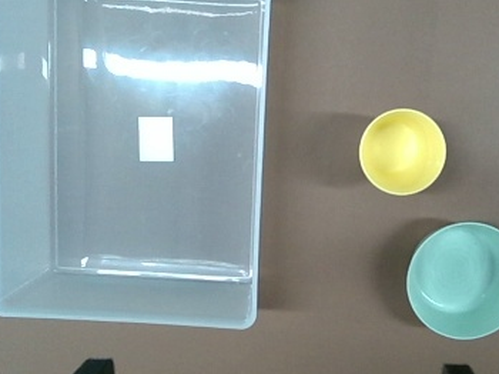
<question>Say the yellow cup at (402, 150) is blown leftward. Does it drift toward the middle or the edge of the image?</question>
<answer>the middle</answer>
<question>Is the yellow cup at (402, 150) most distant from the right or left edge of the photo?</question>
<answer>left</answer>
